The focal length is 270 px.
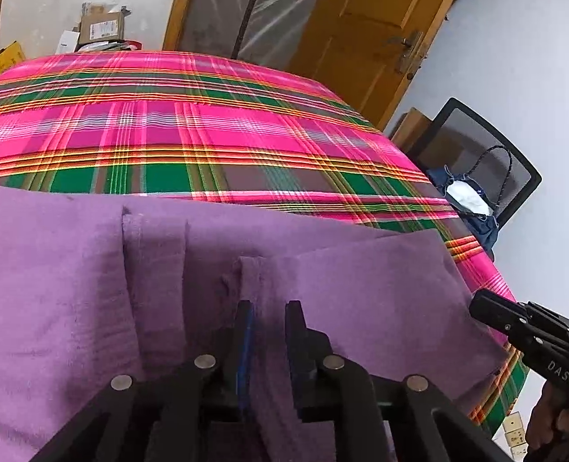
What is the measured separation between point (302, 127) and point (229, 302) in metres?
0.277

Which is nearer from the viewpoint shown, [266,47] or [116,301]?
[116,301]

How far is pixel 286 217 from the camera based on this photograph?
17.1 centimetres

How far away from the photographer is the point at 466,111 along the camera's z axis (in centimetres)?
68.1

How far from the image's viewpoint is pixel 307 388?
0.066 m

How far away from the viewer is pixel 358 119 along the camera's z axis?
1.548ft

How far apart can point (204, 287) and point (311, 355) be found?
0.068 metres

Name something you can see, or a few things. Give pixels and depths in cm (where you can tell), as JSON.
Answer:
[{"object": "folded purple garment", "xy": [51, 281], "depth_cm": 8.2}, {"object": "wooden door", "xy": [367, 14], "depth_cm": 85.9}, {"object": "black mesh chair", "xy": [492, 165]}]

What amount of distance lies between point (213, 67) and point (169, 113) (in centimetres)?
25.6

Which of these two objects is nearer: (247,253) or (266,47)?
(247,253)

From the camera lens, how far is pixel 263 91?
15.74 inches

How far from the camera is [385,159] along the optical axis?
1.227ft

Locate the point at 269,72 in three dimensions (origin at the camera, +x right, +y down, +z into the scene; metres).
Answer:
(-0.029, -0.349, 0.524)

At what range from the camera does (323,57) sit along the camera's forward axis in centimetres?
121.2

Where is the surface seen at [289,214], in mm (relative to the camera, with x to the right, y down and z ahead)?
(3, -10, 173)

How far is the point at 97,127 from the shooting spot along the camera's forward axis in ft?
0.652

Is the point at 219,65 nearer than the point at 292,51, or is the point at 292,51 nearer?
the point at 219,65

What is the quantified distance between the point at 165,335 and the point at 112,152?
16.6 cm
